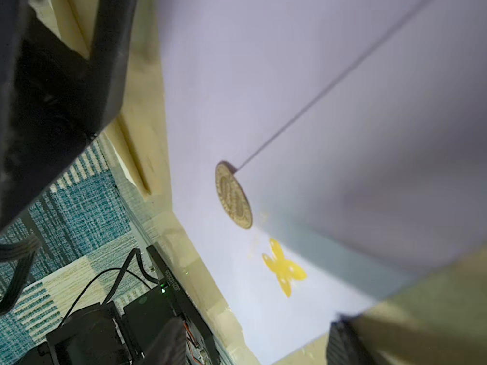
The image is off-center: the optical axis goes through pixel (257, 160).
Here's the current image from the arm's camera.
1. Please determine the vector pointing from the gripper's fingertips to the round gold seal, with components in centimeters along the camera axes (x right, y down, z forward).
(-1.0, -3.7, 3.3)
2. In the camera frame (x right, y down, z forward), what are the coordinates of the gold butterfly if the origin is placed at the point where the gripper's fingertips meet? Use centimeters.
(1.0, -1.4, 1.9)
